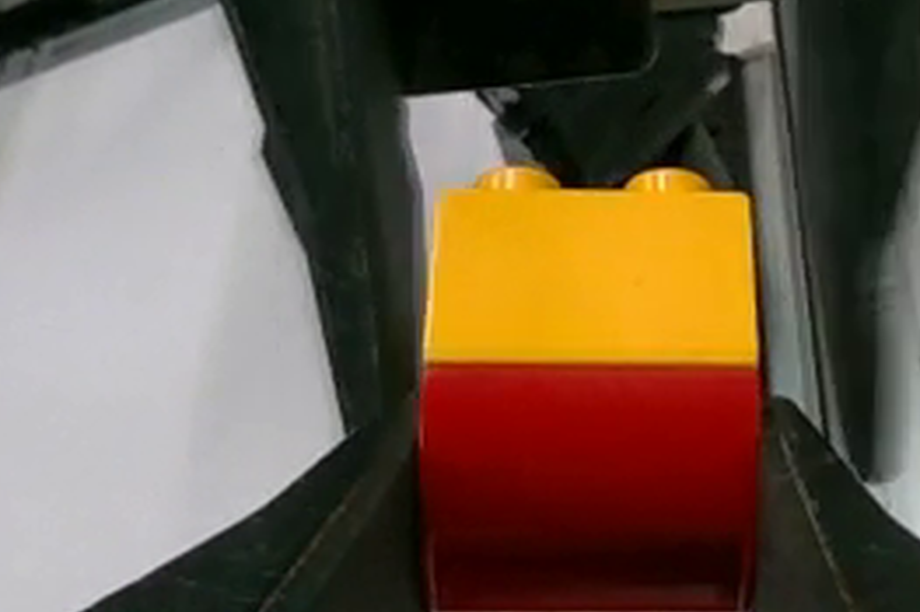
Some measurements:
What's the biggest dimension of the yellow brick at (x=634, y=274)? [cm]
3.1 centimetres
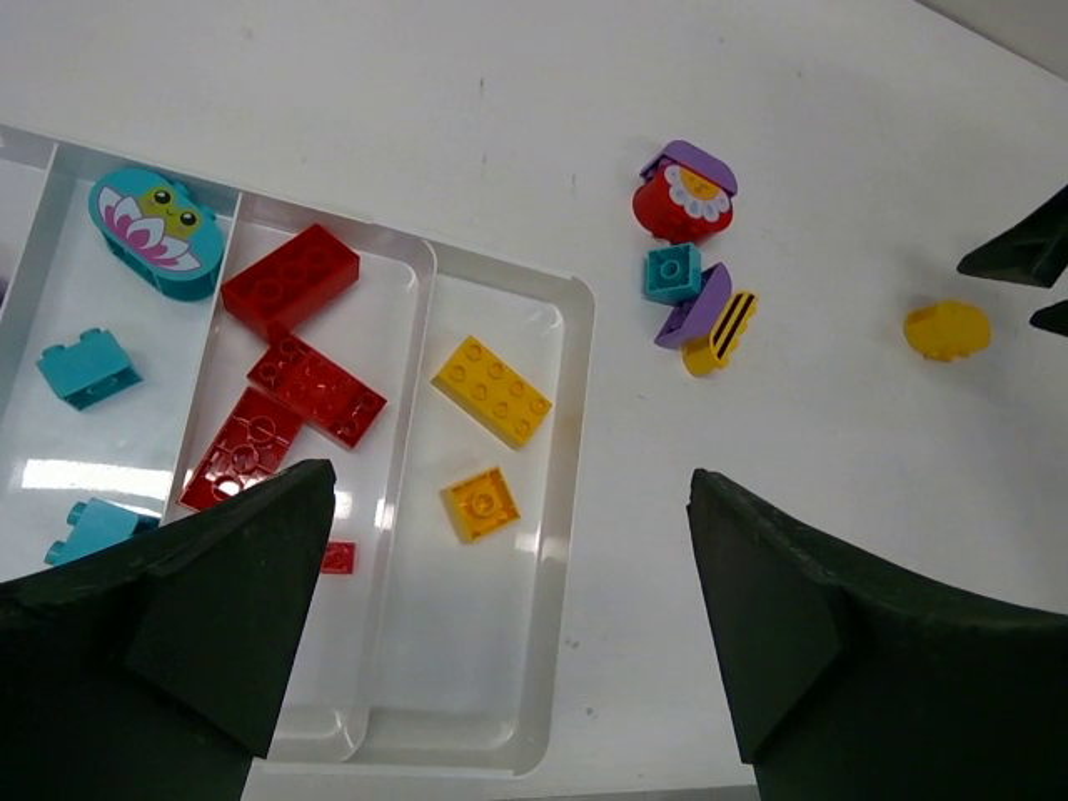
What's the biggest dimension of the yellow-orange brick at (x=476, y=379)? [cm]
6.4 centimetres
